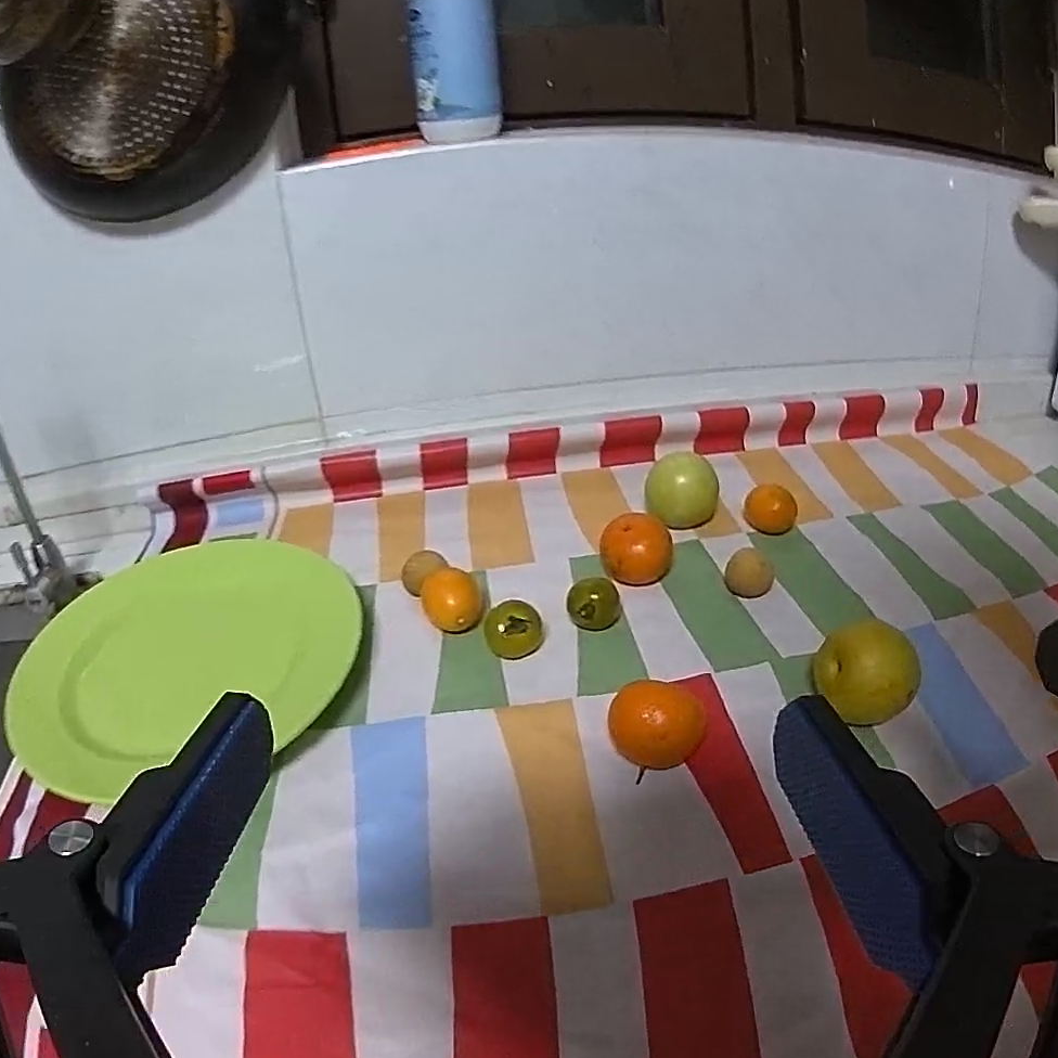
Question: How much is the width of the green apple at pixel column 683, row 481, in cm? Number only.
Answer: 4.8

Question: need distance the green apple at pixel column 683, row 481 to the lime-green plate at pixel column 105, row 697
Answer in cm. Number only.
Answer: 37.0

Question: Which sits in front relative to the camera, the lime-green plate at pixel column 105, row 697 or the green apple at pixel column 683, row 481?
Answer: lime-green plate

